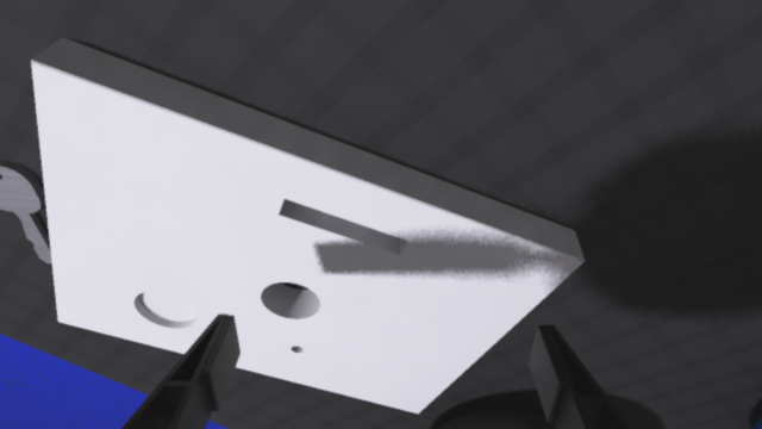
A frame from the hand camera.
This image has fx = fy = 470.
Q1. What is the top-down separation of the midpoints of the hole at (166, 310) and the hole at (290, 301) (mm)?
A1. 55

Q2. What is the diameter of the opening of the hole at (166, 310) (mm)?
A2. 26

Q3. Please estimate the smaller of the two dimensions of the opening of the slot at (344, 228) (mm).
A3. 8

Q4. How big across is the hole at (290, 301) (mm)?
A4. 24

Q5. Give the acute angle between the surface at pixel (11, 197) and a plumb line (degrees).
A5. 90

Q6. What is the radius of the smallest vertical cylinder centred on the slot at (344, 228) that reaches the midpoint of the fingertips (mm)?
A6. 19

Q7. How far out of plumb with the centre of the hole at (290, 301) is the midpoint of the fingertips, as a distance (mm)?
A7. 51

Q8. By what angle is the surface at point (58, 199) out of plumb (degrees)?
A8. 90

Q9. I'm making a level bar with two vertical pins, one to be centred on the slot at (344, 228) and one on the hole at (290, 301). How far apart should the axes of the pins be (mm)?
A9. 49

